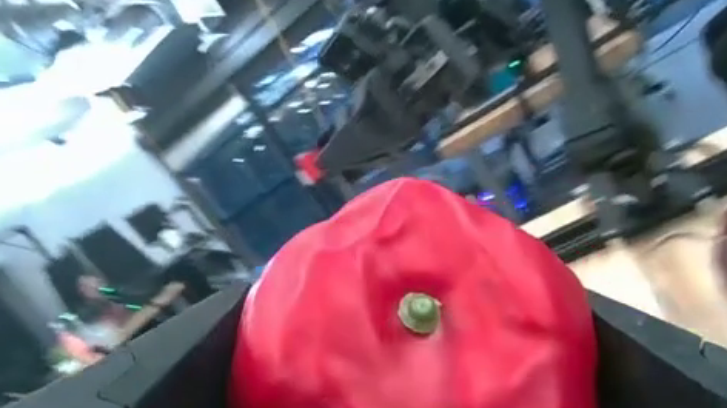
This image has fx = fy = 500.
Looking through the camera, the surface at (267, 86) is about 4.90 meters away.
The surface at (247, 242) has a depth from the camera of 5.57 meters.
In the comparison between the surface at (264, 120) and the surface at (107, 57), the closer to the camera is the surface at (107, 57).
Comparing how far the surface at (251, 224) and the surface at (97, 276) are from the camera, the farther is the surface at (251, 224).
Going straight from the surface at (97, 276) to the surface at (107, 57) covers 1.79 meters.
The distance separating the surface at (251, 224) and the surface at (247, 242) is roughly 0.24 meters.
The surface at (85, 242) lies at roughly 4.11 meters from the camera.
